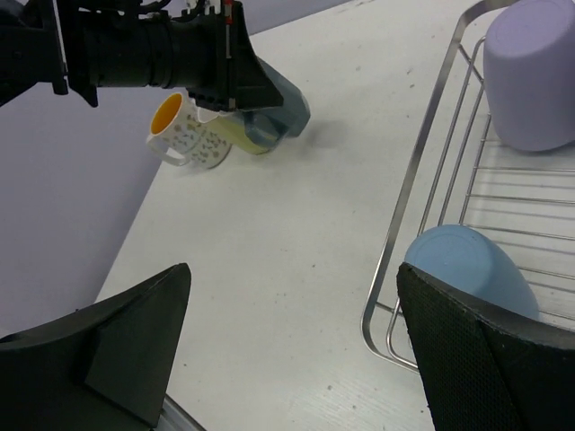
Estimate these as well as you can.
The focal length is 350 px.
### If the lavender cup @ 530,73 got shoved toward the grey cup @ 284,108, would it move to the right from the camera's view?
No.

### From the camera's view, does putting your hand on the right side of the grey cup @ 284,108 and pushing move the grey cup @ 284,108 toward the lavender cup @ 530,73?
No.

### To keep the part of the dish rack @ 422,206 in the shot while discarding one half, left or right, which half goes?
Left.

### If this photo were mirrored horizontally, on which side of the gripper would the light blue cup @ 472,269 appear, left or right?
Left.

